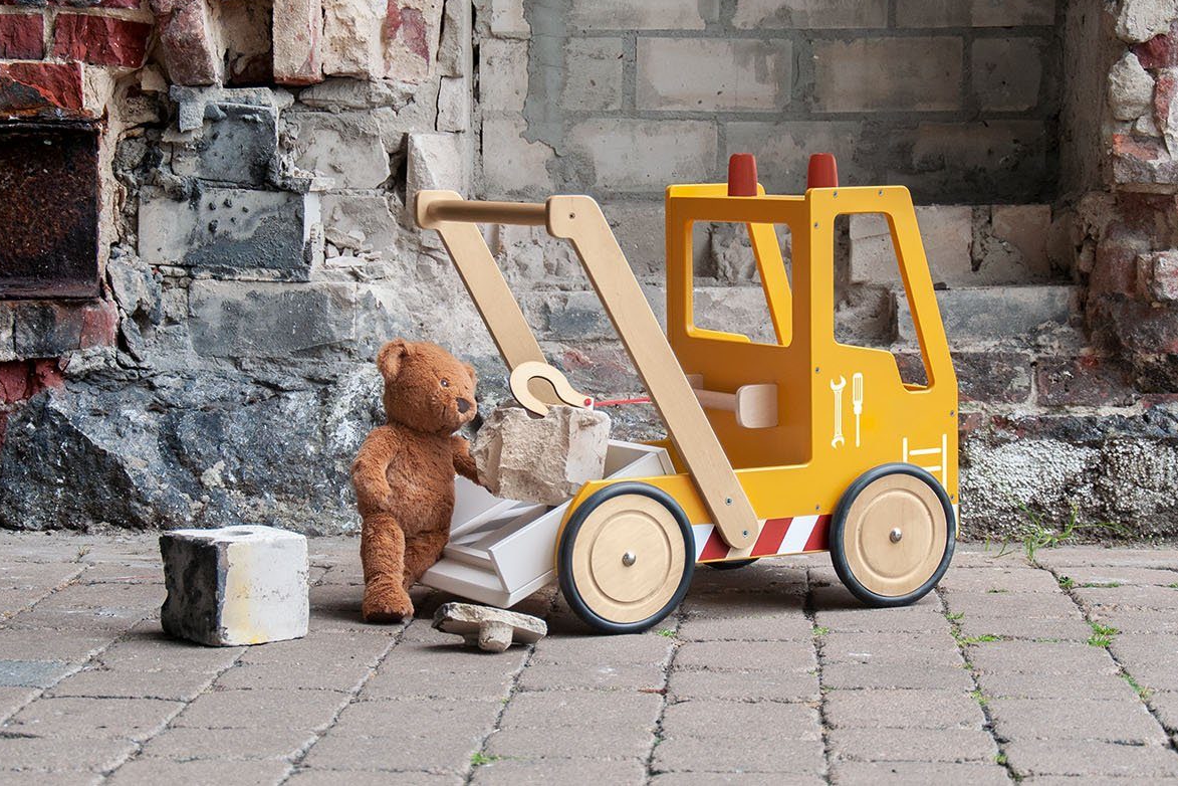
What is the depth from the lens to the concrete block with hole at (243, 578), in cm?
295.1
